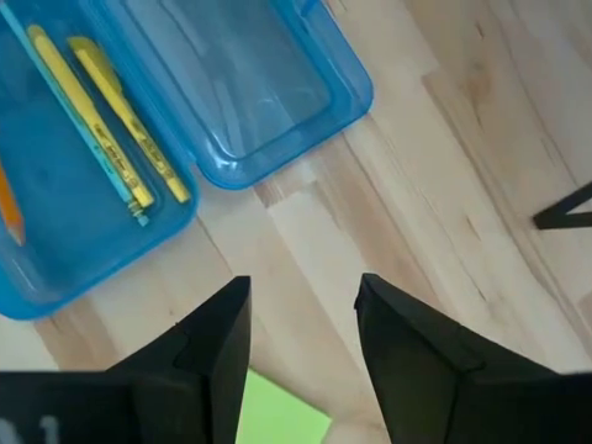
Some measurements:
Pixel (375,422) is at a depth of 12 inches.
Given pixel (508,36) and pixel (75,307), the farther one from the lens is pixel (508,36).
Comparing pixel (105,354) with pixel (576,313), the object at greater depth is pixel (576,313).
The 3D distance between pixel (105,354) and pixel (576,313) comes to 14 inches.
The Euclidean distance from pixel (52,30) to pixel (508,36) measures 14 inches.
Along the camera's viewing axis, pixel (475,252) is 13 inches out.
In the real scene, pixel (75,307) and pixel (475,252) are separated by 12 inches, point to point.
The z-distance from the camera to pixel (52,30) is 10 inches.
